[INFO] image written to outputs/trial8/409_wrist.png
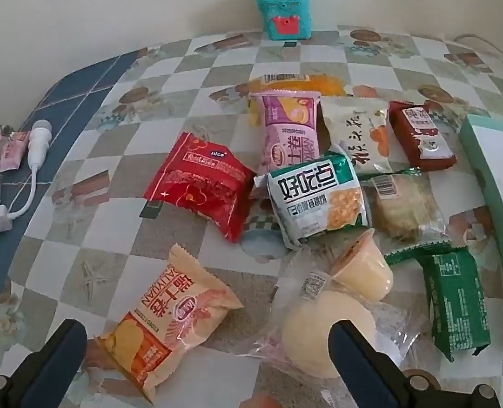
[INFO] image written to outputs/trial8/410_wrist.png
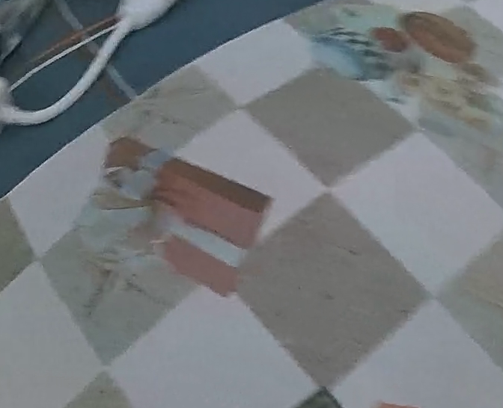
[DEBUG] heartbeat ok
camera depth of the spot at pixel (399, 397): 157 mm.
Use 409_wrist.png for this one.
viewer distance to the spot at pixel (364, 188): 218 mm.
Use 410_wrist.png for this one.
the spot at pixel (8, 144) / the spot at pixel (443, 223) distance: 238 mm.
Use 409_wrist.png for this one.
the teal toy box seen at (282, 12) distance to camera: 365 mm.
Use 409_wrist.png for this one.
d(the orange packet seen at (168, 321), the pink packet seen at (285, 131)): 168 mm.
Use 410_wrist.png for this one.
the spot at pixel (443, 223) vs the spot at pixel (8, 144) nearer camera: The spot at pixel (443, 223).
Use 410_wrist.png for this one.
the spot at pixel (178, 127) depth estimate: 231 mm.
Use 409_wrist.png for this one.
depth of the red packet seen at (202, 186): 216 mm.
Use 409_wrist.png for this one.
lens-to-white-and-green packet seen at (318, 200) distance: 196 mm.
